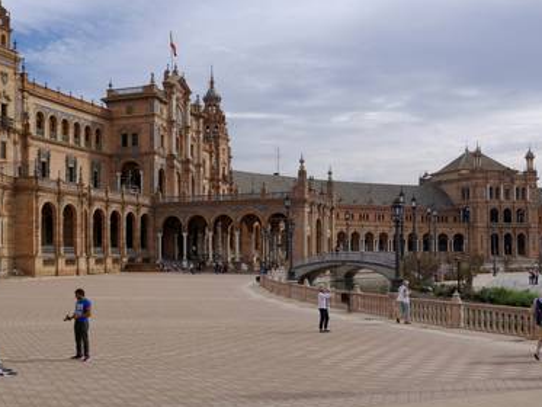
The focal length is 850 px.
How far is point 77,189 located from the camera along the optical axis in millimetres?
73319

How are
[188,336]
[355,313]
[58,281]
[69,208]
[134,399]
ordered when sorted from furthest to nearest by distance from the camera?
[69,208] → [58,281] → [355,313] → [188,336] → [134,399]

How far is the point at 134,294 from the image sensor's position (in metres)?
41.8

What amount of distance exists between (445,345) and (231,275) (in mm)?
54629

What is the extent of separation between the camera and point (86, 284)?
5353cm

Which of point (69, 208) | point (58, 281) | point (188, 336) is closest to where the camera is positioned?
point (188, 336)

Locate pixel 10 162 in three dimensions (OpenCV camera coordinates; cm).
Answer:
(-2301, -365, 7399)

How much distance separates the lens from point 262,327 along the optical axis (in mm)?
24872

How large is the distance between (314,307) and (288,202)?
67.9 ft

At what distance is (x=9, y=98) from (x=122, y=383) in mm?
64509

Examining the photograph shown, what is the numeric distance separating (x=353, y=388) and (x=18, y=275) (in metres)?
53.8

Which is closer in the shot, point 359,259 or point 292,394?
point 292,394

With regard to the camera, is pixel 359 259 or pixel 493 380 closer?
pixel 493 380

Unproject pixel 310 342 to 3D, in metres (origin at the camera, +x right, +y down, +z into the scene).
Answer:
(0.96, 3.40, 20.99)

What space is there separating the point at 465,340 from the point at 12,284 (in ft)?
119

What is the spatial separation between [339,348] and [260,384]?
6032 millimetres

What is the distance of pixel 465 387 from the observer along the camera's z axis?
46.2 ft

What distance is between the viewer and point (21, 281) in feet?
184

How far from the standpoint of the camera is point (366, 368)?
53.1 feet

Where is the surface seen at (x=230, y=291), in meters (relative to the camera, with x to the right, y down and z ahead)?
(-2.25, 4.85, 46.87)

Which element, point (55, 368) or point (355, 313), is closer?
point (55, 368)

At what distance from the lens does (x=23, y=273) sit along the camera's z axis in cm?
6402

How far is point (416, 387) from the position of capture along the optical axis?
1397 cm
